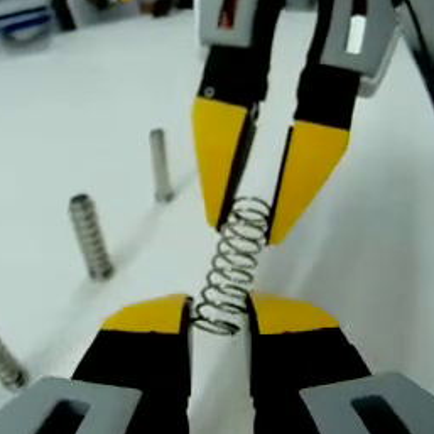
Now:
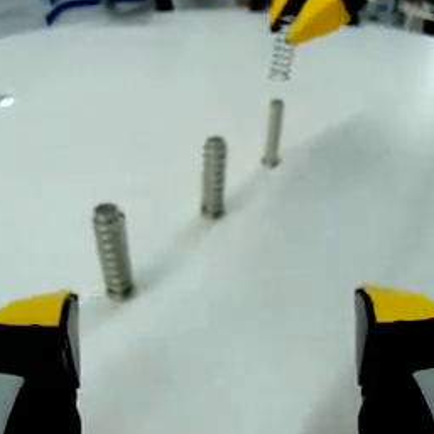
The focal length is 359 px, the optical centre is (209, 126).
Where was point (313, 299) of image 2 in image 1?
[221, 362]
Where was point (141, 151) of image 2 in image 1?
[29, 205]
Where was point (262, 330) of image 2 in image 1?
hidden
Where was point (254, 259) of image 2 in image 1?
hidden
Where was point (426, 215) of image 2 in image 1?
[349, 229]
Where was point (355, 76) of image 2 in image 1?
hidden
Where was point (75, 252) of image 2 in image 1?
out of view
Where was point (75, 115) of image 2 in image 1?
out of view
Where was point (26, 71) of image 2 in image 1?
out of view
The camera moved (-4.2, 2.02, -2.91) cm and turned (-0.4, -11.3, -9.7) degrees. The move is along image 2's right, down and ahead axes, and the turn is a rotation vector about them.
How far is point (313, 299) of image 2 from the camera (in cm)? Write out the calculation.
Same point in image 1: (221, 362)
Lens distortion: too large to triangulate
Estimated depth ~ 17.5 cm
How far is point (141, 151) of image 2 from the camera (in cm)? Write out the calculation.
Same point in image 1: (29, 205)
Lens distortion: too large to triangulate
Estimated depth ~ 32.6 cm
